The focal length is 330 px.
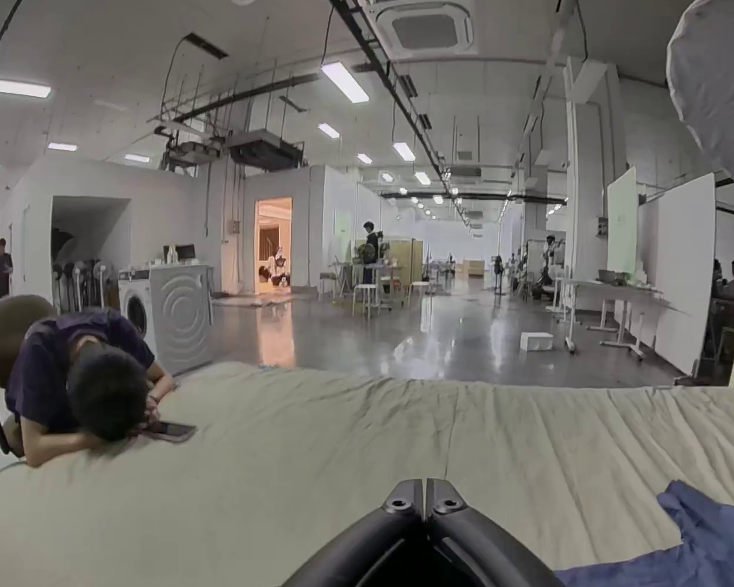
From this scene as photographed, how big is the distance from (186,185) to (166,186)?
0.528 meters

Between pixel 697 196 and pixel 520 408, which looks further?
pixel 697 196

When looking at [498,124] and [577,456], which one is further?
[498,124]

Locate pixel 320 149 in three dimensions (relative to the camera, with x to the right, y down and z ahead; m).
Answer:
(-1.200, -3.468, 7.677)

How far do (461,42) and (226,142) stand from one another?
5.318 meters

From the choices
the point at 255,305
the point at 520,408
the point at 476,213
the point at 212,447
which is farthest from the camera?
the point at 476,213

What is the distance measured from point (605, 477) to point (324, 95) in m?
7.624

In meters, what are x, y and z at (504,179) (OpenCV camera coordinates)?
(3.087, -2.755, 7.093)

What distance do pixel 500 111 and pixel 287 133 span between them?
4743 mm

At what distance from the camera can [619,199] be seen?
336.8 centimetres

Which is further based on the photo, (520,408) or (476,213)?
(476,213)

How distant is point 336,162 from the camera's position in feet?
26.278

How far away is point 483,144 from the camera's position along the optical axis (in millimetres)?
7231

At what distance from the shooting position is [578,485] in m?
0.421

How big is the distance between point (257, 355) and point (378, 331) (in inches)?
60.79

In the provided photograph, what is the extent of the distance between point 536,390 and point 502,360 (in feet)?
6.782

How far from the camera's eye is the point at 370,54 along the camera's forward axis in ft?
12.207

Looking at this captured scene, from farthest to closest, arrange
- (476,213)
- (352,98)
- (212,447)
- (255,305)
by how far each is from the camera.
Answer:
(476,213) > (255,305) > (352,98) > (212,447)

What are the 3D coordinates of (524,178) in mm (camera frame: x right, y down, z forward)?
(3449, -2720, 6775)

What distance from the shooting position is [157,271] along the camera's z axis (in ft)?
7.075

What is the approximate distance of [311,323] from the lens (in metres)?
4.642

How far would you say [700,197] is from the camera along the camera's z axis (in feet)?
5.739

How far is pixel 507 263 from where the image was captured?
676.4 cm
